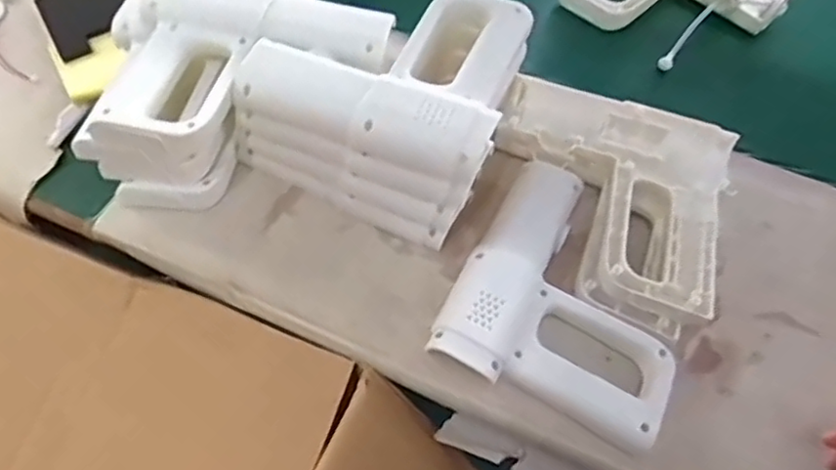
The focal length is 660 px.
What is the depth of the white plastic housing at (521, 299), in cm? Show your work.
Opposite edges: (458, 275), (673, 385)
Physical size ~ 20.1 cm
Size in the image = sqrt((673 - 458)**2 + (385 - 275)**2) = 242 px
Distance from the camera = focal length * physical size / size in the image = 660 * 20.1 / 242 = 54.8 cm
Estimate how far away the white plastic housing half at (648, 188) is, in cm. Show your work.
Opposite edges: (494, 141), (720, 198)
Physical size ~ 20.1 cm
Size in the image = sqrt((720 - 494)**2 + (198 - 141)**2) = 233 px
Distance from the camera = focal length * physical size / size in the image = 660 * 20.1 / 233 = 56.9 cm
